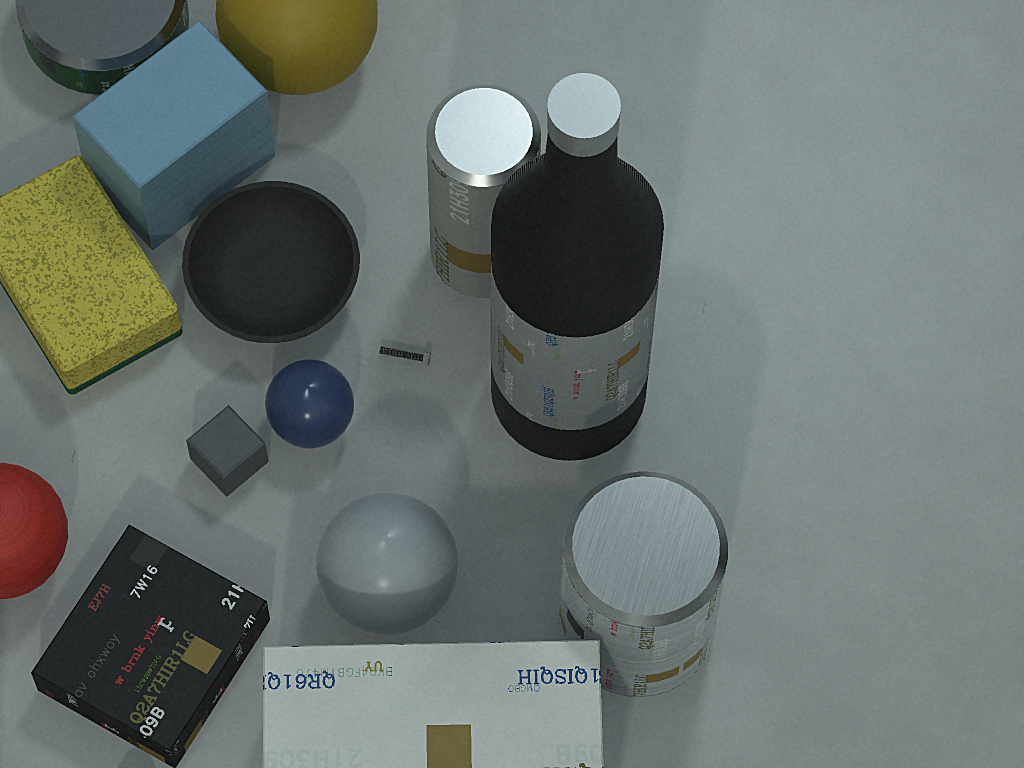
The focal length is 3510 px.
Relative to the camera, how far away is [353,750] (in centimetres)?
155.5

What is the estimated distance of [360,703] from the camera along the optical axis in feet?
5.129

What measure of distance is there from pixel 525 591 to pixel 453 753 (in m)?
0.137

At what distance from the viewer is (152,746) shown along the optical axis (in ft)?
5.317

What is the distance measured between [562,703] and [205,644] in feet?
0.587

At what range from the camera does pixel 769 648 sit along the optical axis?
5.450 feet

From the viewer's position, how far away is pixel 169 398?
1.709 metres

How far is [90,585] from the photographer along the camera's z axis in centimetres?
164.1

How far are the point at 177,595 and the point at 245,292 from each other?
17.0 centimetres

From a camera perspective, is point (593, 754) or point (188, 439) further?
point (188, 439)

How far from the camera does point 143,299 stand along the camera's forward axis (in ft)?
5.557

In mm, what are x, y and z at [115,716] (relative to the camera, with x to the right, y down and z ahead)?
(-183, 153, 1616)

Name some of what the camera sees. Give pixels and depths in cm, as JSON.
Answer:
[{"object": "bolt", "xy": [406, 355], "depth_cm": 171.3}, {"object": "bottle", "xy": [574, 283], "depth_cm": 151.7}]

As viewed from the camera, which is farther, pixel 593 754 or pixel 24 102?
pixel 24 102

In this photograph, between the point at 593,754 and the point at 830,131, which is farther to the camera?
the point at 830,131

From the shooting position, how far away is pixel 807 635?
166.4 cm

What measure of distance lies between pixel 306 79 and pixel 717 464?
277 mm

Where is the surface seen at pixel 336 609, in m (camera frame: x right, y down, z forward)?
(-0.082, 0.105, 1.629)
